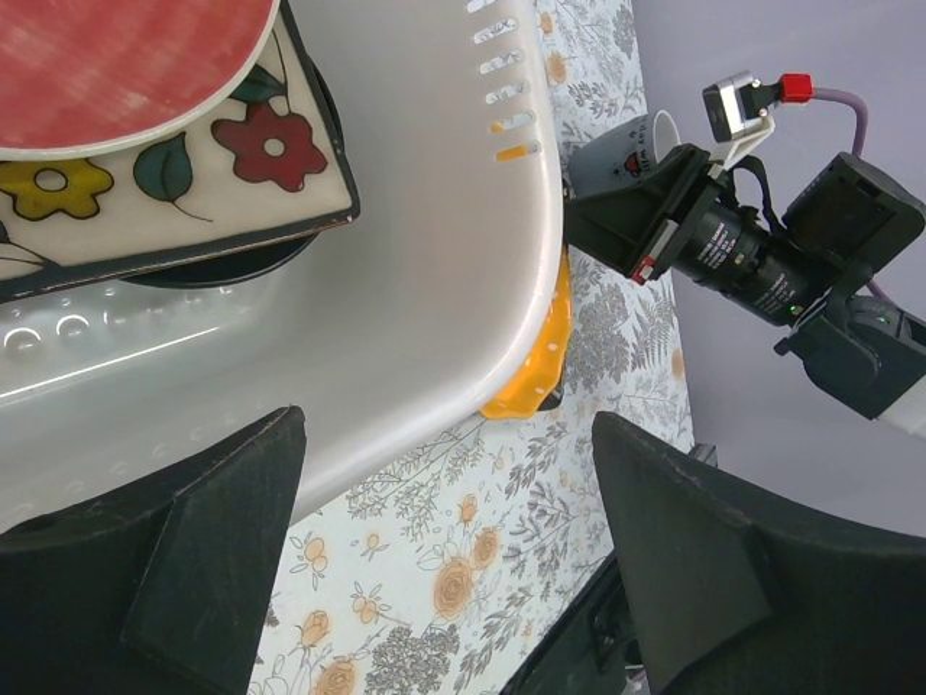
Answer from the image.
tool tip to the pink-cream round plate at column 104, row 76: 0.161 m.
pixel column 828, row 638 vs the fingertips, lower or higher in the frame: Lower.
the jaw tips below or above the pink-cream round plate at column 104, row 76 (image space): Below.
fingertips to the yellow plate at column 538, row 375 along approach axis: 0.173 m.
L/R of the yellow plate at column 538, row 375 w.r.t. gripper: Right.
